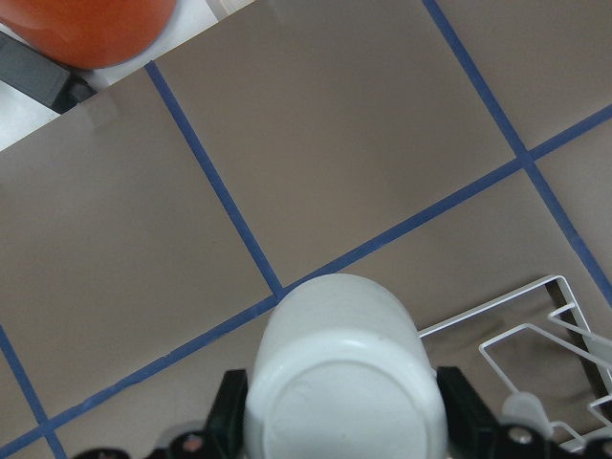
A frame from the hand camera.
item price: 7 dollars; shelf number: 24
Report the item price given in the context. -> The item price is 7 dollars.
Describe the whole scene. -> The camera looks down on a surface of brownish-grey tiles separated by blue lines. A rounded white object is at the bottom centre between dark gripper parts, with a white wire rack to its right. A shiny orange-red rounded object and a dark grey piece sit on a white area at the top left.
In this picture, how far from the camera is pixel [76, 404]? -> I'd estimate 38.7 cm.
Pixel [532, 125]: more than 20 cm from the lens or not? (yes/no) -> Yes.
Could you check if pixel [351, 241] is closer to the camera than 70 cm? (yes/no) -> Yes.
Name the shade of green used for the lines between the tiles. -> The lines are blue, not green.
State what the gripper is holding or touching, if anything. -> The gripper appears to be holding a rounded white object between its dark fingers.
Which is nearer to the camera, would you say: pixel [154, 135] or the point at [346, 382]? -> The point at [346, 382] sits closer.
